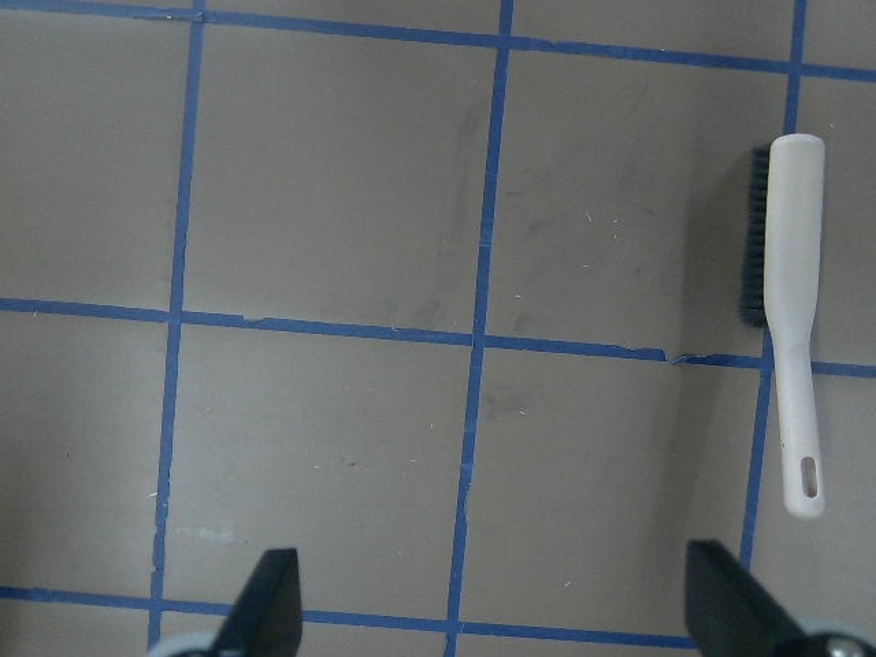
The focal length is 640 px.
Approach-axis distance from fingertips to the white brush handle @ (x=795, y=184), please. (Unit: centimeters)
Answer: 31.4 cm
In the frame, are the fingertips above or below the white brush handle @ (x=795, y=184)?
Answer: below
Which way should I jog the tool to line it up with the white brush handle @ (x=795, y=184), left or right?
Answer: right
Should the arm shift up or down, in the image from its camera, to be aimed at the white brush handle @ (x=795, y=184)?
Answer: up
